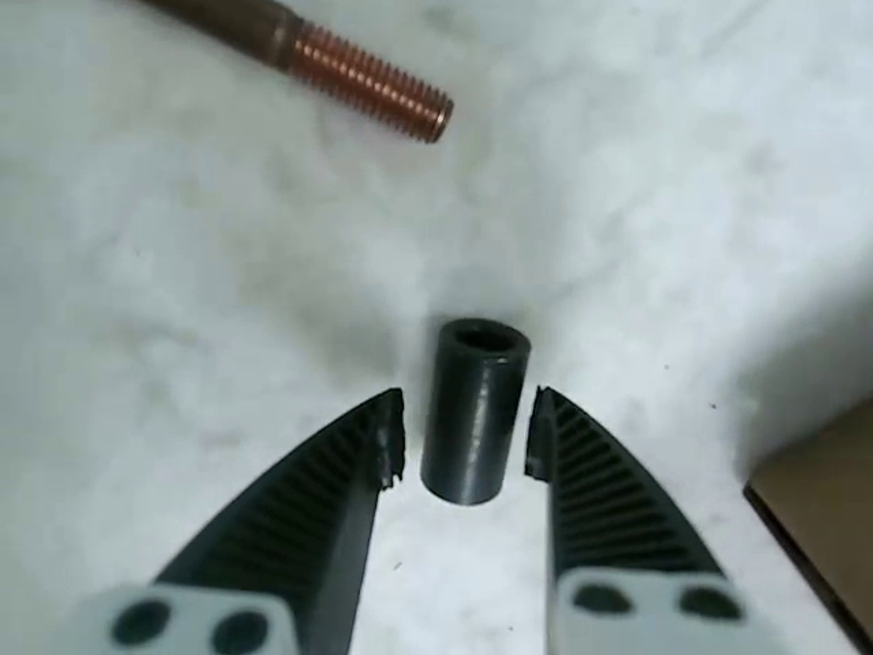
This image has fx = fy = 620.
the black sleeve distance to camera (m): 0.12
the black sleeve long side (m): 0.04
